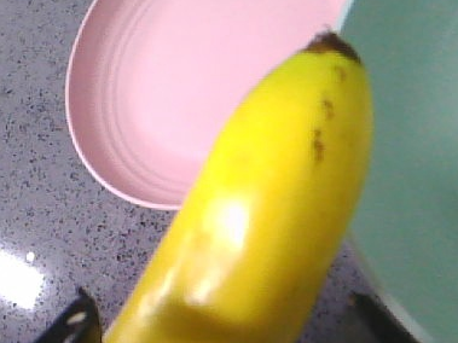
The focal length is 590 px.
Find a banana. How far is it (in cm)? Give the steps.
Location: (212, 319)
Endpoints: (167, 231), (310, 312)
Apparent span = √((310 - 167)² + (312 - 231)²) = 164 px
Real span ≈ 4.0 cm
Depth = focal length · real span / apparent span = 590 · 4.0 / 164 = 14.4 cm
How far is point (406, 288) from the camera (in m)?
0.177
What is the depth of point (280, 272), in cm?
12.9
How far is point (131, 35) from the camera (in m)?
0.388
